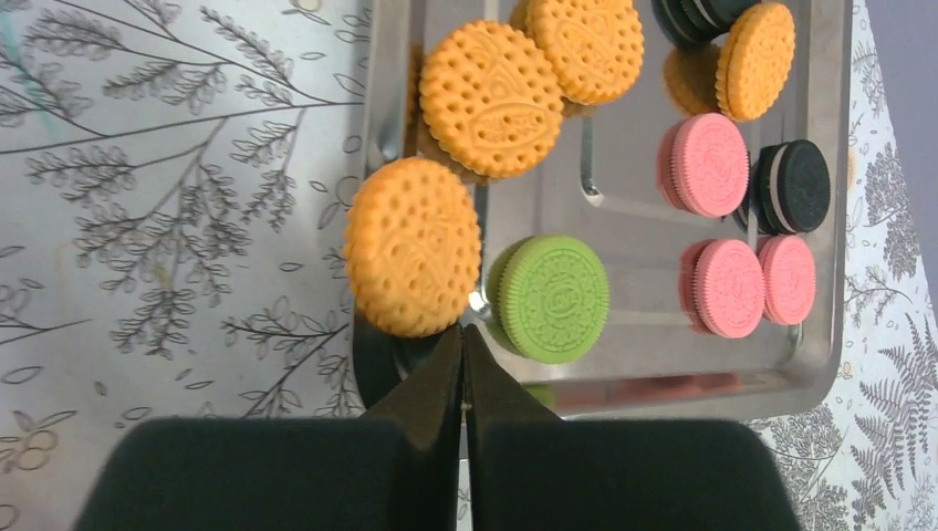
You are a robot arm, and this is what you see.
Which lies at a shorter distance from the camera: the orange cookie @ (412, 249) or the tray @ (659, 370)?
orange cookie

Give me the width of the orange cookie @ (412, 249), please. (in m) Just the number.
0.039

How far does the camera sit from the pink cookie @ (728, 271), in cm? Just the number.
21.5

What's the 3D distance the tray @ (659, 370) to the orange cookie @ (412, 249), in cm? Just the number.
13.2

